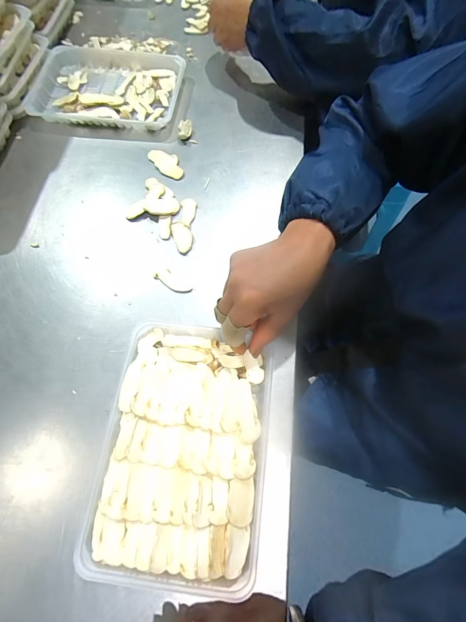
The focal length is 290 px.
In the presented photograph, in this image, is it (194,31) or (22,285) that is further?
(194,31)

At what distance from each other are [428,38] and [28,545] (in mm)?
716

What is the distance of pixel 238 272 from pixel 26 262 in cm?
31.7

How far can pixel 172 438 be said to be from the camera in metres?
0.29

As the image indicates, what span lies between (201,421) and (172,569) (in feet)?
0.39

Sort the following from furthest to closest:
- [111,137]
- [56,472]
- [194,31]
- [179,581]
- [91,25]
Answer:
[91,25] → [194,31] → [111,137] → [56,472] → [179,581]

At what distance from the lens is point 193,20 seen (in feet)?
1.84

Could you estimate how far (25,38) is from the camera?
1.666 ft

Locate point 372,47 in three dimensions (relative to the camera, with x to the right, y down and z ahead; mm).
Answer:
(175, -330, 356)

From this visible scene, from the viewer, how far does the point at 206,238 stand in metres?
0.41

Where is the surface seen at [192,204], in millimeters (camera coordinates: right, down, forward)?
(-58, -154, 421)

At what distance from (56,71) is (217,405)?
65.9 centimetres

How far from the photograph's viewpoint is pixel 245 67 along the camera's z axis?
526 millimetres

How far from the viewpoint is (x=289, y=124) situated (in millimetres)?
465

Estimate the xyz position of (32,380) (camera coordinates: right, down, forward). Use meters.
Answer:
(-0.234, 0.081, 0.350)

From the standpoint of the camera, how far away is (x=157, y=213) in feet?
1.34

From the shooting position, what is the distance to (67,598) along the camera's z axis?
0.28 m

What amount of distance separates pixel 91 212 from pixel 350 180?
13.87 inches

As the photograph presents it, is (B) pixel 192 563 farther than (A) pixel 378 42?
No

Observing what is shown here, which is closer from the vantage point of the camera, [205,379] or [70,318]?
[205,379]

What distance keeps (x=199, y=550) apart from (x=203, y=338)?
192 mm

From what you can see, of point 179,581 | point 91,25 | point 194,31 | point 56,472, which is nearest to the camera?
point 179,581

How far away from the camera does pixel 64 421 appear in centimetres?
33.2
